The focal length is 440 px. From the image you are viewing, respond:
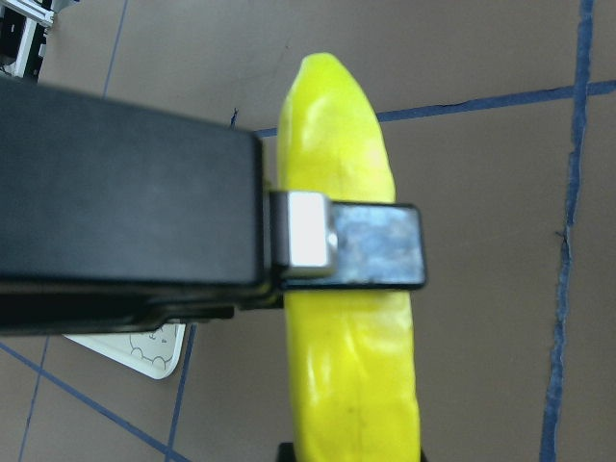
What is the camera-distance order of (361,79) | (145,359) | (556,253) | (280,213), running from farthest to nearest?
(145,359) > (361,79) > (556,253) > (280,213)

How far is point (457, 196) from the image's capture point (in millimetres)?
373

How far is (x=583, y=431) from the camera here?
28.9 centimetres

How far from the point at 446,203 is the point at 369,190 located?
0.290m

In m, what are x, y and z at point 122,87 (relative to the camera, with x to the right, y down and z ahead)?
(-0.339, -0.259, 0.808)

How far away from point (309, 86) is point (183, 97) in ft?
2.001

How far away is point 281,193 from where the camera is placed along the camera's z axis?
0.088 m

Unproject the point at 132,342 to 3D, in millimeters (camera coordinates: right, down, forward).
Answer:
(-247, 158, 623)

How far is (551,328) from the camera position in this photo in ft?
1.024

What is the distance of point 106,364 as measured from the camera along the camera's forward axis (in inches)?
25.76

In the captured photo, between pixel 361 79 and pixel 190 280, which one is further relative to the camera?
pixel 361 79

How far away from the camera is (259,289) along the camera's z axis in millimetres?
77

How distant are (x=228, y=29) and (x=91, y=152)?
25.07 inches

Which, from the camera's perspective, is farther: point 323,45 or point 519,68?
point 323,45

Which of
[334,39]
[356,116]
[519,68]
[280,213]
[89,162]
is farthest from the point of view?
[334,39]

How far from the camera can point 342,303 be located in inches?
3.98

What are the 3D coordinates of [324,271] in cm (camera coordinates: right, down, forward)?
(0.3, 0.8, 8.9)

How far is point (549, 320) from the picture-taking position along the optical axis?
313mm

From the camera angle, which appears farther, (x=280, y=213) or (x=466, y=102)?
(x=466, y=102)

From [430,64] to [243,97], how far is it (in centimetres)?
25.9

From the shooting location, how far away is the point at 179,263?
0.069 metres

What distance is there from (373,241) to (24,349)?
95.5 cm
